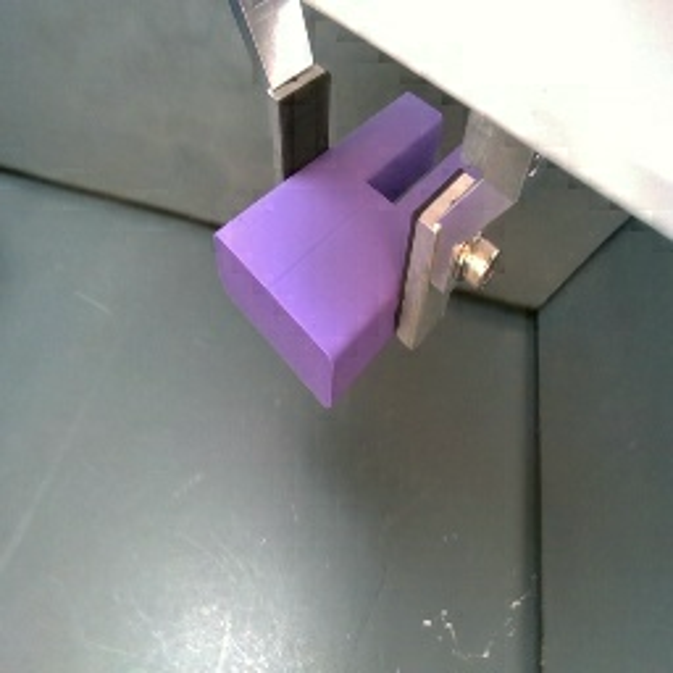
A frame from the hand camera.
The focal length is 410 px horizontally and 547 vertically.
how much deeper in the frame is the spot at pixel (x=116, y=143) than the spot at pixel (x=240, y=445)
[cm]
Approximately 7.4 cm

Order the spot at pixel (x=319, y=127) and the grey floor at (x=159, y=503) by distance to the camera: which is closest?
The spot at pixel (x=319, y=127)

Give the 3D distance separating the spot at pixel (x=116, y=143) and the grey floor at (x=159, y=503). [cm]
Approximately 20.4 cm

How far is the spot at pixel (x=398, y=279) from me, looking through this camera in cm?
Approximately 13.2 cm

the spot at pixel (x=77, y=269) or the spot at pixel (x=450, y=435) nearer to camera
The spot at pixel (x=450, y=435)

